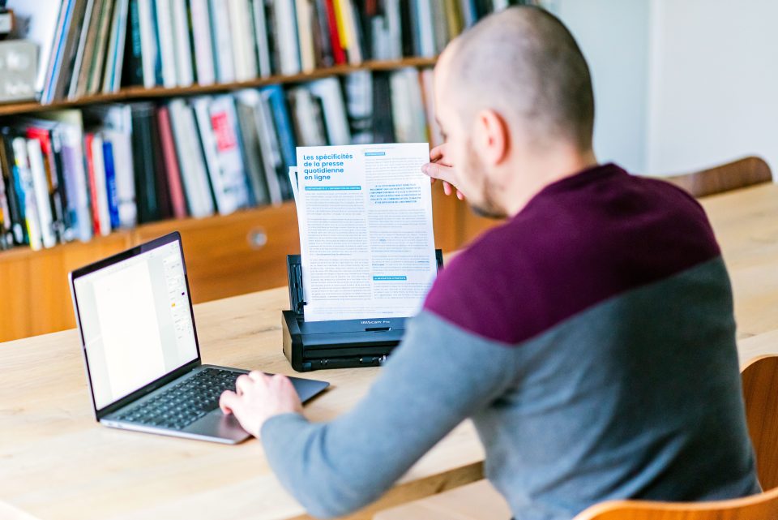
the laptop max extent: 0.29 m
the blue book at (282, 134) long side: 0.28 m
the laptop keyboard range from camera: 2.08 m
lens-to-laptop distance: 2.11 m
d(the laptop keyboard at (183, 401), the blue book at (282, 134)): 1.71 m
